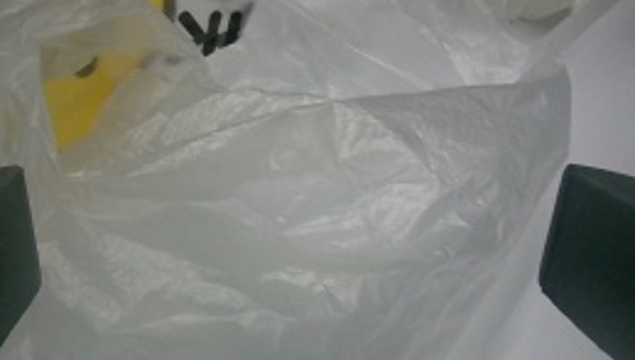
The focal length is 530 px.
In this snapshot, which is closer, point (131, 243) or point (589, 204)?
point (589, 204)

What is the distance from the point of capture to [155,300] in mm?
106

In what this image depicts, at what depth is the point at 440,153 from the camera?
0.17 metres

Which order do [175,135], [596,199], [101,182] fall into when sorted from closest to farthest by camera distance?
[596,199], [101,182], [175,135]

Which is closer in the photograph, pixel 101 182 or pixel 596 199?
pixel 596 199

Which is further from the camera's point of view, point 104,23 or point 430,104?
point 430,104

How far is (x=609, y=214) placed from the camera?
0.269ft

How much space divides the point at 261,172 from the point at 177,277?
43mm

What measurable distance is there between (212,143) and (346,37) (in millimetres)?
212

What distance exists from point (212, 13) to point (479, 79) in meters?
0.18

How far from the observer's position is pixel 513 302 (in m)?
0.24

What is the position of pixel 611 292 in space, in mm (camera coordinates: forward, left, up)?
(82, -42, -16)

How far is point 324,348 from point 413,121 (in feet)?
0.26

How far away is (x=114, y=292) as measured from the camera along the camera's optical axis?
0.10 metres

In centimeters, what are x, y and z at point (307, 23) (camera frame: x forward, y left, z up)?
(32.3, 0.7, 9.3)

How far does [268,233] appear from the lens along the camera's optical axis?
0.14 m

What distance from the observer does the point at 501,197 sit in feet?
0.59

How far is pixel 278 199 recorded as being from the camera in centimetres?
14.5

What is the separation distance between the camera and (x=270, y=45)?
1.018 feet

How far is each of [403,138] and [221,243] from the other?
67 millimetres

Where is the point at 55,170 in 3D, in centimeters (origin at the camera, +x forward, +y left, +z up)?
(11.4, 5.9, 0.2)

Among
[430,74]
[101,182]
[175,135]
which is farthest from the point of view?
[430,74]
